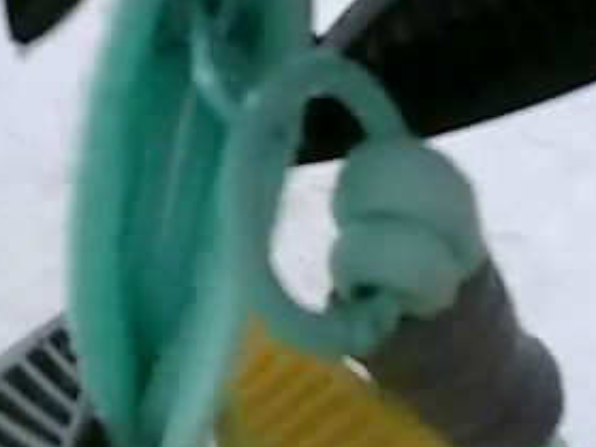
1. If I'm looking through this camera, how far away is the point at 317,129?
~11 centimeters
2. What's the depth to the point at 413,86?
~10 centimeters
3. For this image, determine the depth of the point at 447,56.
~10 centimeters
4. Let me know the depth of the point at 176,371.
~11 centimeters
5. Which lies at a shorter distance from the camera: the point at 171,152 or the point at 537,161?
the point at 171,152
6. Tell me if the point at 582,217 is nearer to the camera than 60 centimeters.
yes
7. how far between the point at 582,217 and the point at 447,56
~23 centimeters
